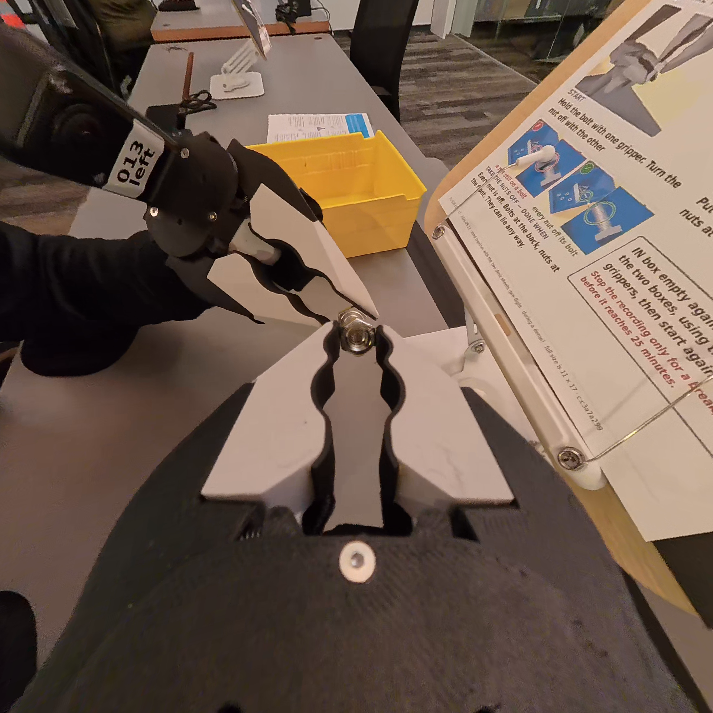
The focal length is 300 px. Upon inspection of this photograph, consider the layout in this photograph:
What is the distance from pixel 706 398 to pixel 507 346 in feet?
0.285

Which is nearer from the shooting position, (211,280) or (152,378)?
(211,280)

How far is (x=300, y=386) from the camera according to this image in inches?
3.69

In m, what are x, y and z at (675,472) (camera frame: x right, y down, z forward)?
(0.146, 0.053, 0.136)

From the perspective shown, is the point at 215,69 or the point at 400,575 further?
the point at 215,69

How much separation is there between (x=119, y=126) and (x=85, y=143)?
0.75 inches

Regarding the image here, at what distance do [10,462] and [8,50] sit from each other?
1.306 feet

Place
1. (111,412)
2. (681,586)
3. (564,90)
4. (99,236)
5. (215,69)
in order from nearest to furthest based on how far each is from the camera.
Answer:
(681,586) → (564,90) → (111,412) → (99,236) → (215,69)

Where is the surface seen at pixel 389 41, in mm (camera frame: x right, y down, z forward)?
(129, -1227, 1163)

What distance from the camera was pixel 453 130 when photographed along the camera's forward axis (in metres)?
2.337

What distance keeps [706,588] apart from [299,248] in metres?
0.241

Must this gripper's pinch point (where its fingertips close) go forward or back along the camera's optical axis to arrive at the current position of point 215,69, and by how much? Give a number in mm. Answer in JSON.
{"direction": "forward", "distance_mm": 934}

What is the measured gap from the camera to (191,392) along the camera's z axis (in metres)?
0.368

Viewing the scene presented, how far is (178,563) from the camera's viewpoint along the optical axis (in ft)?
0.172

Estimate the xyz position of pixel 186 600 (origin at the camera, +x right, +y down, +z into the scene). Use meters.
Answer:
(-0.026, 0.037, 0.045)

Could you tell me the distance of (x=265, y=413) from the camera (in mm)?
84

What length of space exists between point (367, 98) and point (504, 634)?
1.232 meters

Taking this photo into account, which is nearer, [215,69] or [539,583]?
[539,583]

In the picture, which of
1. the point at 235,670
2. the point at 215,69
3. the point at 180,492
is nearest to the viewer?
the point at 235,670

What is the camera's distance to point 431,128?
7.699 feet

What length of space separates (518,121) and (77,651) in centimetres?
35.8

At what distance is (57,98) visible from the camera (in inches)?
4.46

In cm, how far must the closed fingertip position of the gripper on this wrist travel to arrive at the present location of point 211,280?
10.3

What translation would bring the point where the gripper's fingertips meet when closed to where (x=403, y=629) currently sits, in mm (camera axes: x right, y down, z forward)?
(6, 53, -110)

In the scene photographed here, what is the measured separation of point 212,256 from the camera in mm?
194

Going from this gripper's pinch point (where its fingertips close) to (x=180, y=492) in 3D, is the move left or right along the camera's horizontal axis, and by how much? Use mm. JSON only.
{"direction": "left", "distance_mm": 38}

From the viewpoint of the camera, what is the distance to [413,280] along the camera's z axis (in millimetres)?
476
